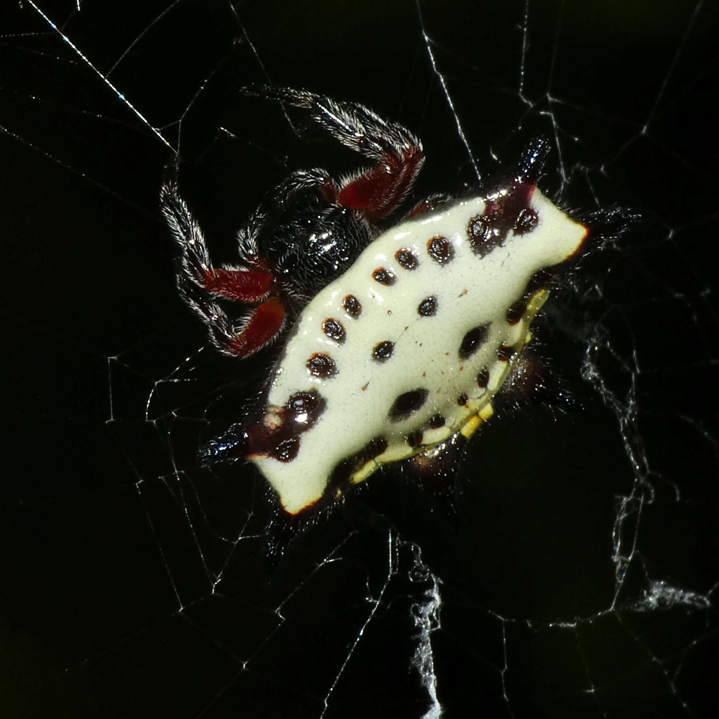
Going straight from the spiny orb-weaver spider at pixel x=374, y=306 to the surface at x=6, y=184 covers 0.010m.
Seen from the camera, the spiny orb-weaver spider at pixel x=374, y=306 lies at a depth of 0.024m.
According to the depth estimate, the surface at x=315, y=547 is 0.031m from the camera.
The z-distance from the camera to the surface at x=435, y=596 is 0.033m.
